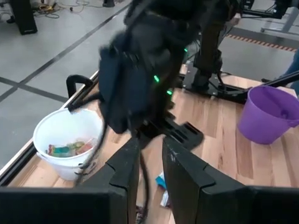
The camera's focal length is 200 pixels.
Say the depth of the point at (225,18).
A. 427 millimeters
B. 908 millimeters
A
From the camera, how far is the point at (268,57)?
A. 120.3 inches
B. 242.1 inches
A
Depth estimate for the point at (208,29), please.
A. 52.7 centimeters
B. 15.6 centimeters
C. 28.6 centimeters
A
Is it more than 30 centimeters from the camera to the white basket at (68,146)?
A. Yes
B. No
A
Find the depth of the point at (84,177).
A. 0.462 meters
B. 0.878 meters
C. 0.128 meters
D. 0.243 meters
A
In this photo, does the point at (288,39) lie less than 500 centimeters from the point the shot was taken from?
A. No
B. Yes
B
